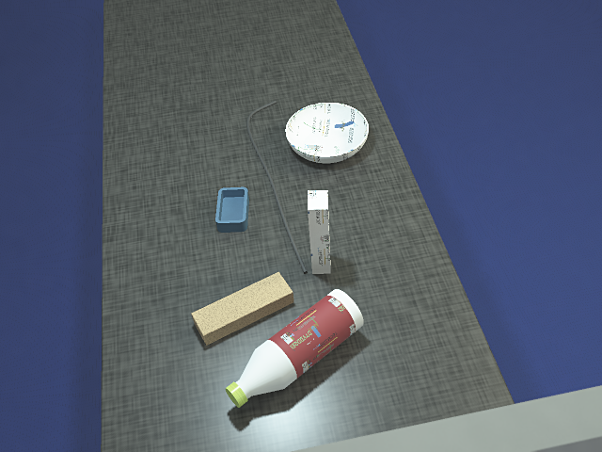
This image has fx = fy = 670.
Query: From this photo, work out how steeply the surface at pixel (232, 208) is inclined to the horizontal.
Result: about 0 deg
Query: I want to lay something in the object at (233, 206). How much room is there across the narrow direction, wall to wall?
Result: about 38 mm
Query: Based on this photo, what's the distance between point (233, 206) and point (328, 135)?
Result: about 236 mm
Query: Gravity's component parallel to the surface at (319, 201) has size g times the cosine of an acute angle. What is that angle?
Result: about 90 deg
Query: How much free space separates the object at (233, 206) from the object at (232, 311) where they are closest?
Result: about 120 mm
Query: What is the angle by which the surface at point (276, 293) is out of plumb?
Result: about 89 deg
